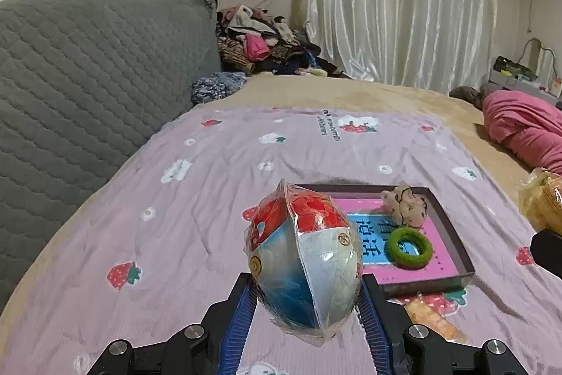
- How wide is the toy egg, for grasping purposes, in centimeters? A rough figure will do. Say it as you would aloud.
- Five centimetres
- How far off is the toy egg from whoever took this picture, in centimeters? A rough figure will do. Say it as you would aloud.
- Ten centimetres
- Tell me how far it is between the toy egg at (302, 249) and the grey quilted headboard at (107, 78). Use centimeters. A rough figure will do. Say it as you would aloud.
- Eighty-three centimetres
